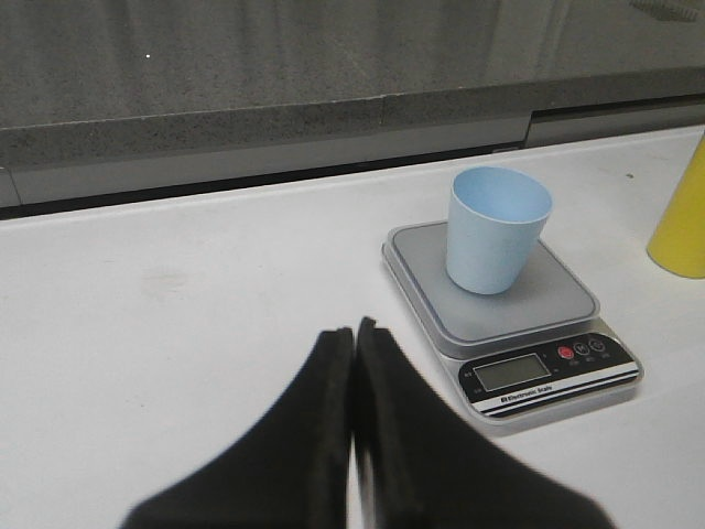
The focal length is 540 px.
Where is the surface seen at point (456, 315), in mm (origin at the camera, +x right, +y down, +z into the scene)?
(80, 59, 420)

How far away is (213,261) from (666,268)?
44.0 centimetres

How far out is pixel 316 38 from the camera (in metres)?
0.718

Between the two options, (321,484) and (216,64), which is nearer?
(321,484)

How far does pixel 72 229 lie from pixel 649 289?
55.5cm

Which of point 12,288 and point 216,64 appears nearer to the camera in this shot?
point 12,288

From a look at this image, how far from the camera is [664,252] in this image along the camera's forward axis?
1.743ft

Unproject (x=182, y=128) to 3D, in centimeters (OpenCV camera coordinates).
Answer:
(-16.8, -10.9, 53.2)

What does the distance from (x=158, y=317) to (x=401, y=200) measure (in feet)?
0.947

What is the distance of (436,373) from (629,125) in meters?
0.542

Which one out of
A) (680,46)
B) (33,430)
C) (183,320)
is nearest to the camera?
(33,430)

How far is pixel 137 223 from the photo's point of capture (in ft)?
1.784

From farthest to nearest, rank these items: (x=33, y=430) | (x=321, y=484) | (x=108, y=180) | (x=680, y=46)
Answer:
(x=680, y=46)
(x=108, y=180)
(x=33, y=430)
(x=321, y=484)

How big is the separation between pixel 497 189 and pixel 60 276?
0.384 m

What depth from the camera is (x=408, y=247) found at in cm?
48.2

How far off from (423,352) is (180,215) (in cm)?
28.9

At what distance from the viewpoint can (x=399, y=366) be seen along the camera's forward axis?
0.102 metres

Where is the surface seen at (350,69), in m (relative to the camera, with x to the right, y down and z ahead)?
(-0.003, -0.200, 0.637)

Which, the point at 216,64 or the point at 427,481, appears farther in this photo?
the point at 216,64

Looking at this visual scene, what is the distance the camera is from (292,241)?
0.535m

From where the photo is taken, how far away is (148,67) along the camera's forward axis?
23.80 inches

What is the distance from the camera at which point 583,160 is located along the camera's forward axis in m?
0.704

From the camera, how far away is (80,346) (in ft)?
1.378
